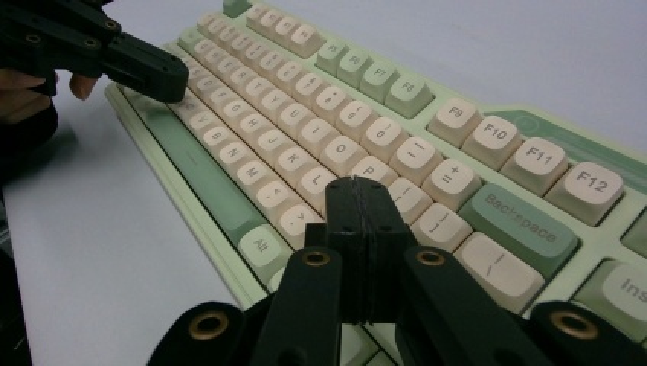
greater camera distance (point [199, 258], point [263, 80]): point [263, 80]
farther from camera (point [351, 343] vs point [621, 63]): point [621, 63]
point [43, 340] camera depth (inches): 6
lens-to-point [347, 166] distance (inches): 6
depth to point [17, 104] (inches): 8
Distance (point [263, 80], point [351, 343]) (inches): 6
